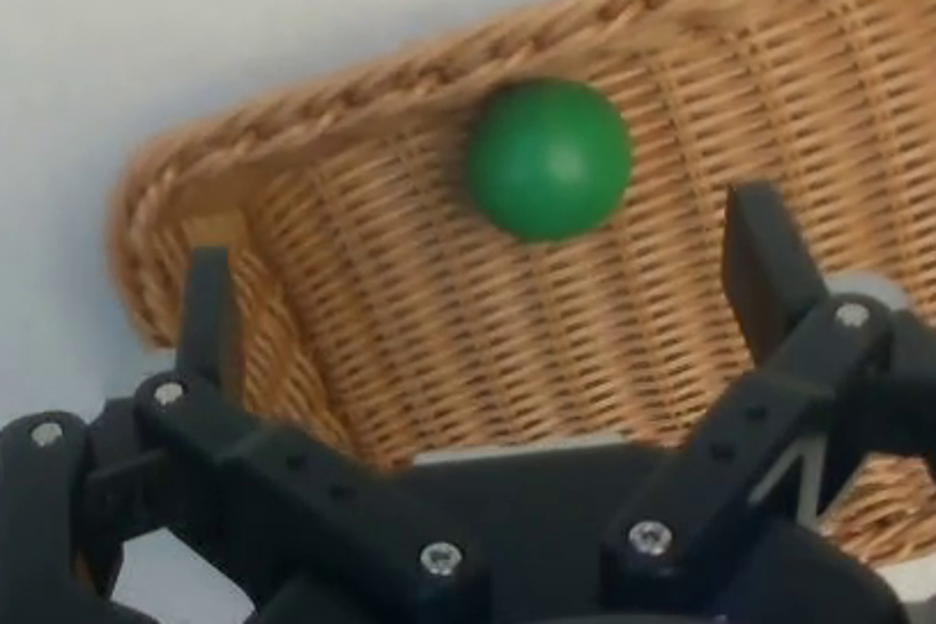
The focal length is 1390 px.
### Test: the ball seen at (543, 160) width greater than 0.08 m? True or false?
False.

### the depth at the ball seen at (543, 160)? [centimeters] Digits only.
36.0

